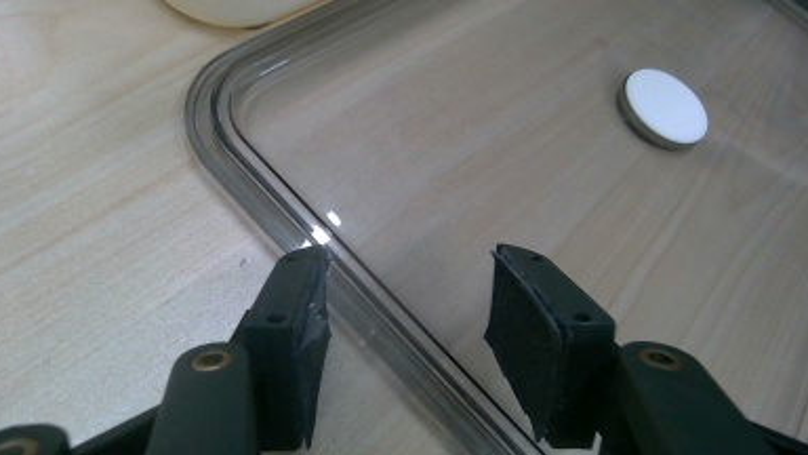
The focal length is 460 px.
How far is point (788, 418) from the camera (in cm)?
13.8
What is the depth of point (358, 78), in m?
0.15
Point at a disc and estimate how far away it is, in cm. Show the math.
Position in the image: (663, 106)
Endpoints: (626, 82), (700, 138)
Span in pixels = √((700 − 626)² + (138 − 82)²) = 93 px
True span ≈ 3.5 cm
Distance = focal length × true span / span in pixels = 460 × 3.5 / 93 = 17.3 cm
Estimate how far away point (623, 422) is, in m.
0.07
